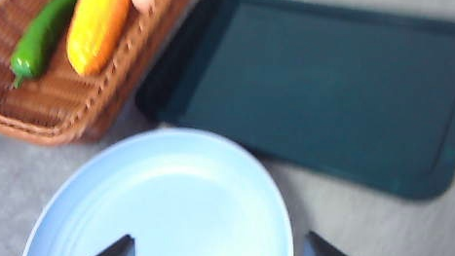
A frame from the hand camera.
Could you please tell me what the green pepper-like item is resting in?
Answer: A brown woven basket
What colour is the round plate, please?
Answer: The round plate is light blue.
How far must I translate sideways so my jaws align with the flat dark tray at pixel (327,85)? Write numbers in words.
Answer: Right: three inches
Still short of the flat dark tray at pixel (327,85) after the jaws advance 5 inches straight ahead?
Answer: Yes
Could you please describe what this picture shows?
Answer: A round plate, a dark rectangular tray and a woven basket holding vegetable-like items sit on a mottled grey surface, with dark gripper tips at the bottom edge.
